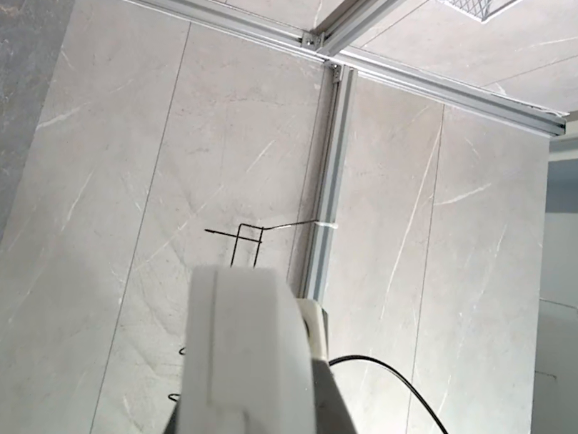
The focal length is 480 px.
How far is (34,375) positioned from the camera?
0.730 meters

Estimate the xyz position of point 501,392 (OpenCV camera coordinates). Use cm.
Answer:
(38.0, 28.4, 96.9)

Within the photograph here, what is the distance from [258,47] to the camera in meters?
0.818

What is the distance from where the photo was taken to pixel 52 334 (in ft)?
2.410

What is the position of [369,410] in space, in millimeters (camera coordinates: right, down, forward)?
(131, 293, 889)

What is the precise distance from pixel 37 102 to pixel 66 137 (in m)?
0.110

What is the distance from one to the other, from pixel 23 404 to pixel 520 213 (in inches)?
36.08

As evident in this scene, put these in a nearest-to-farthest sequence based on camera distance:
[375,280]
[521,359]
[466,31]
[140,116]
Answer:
1. [466,31]
2. [140,116]
3. [375,280]
4. [521,359]

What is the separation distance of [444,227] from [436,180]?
0.272 ft

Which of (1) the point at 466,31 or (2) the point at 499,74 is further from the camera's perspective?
(2) the point at 499,74

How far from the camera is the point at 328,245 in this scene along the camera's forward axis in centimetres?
83.4

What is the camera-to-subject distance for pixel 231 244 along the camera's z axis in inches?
32.02

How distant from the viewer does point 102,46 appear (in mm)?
736

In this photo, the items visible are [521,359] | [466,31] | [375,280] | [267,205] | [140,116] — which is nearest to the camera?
[466,31]

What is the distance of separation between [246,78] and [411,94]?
327 mm

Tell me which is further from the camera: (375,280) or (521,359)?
(521,359)

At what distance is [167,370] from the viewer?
78.6 cm

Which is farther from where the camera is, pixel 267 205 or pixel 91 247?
pixel 267 205

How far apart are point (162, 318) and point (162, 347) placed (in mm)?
40

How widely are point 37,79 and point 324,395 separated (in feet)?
2.087

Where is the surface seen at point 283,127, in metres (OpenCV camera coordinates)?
(-0.012, -0.151, 0.836)

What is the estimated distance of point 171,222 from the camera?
785 mm

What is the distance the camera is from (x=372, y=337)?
0.890m
